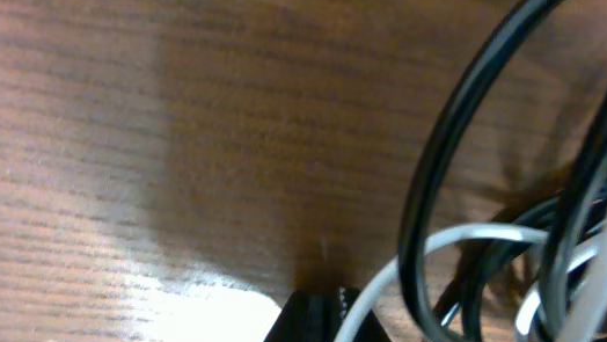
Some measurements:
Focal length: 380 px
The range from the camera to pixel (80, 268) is 0.09 m.
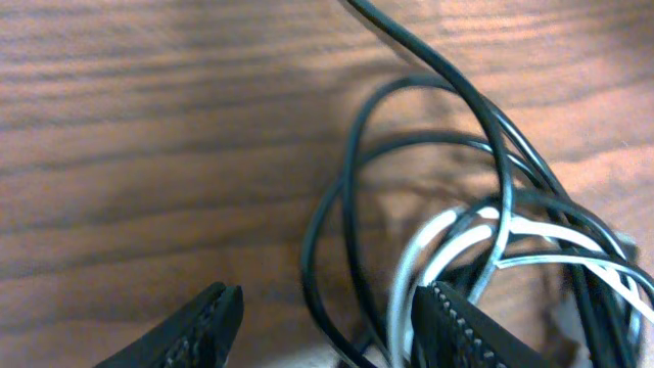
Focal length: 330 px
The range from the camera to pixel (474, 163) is 0.13 m.
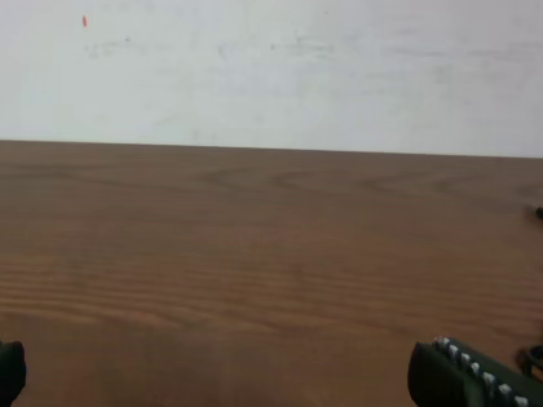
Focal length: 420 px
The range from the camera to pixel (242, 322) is 0.32 m.
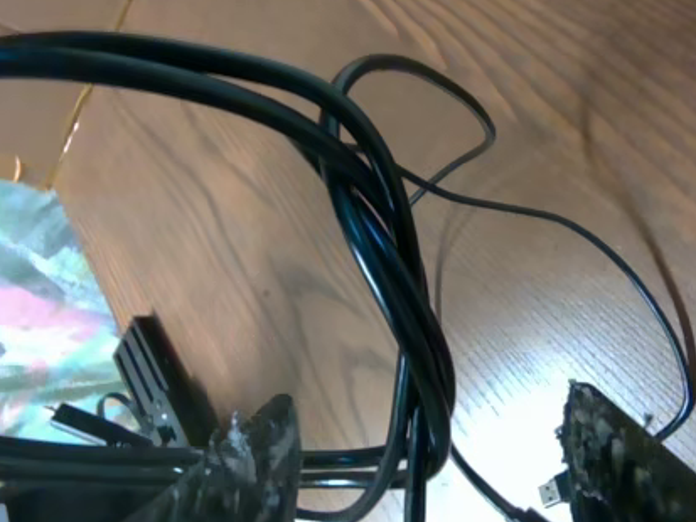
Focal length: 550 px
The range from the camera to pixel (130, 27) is 0.74 m.
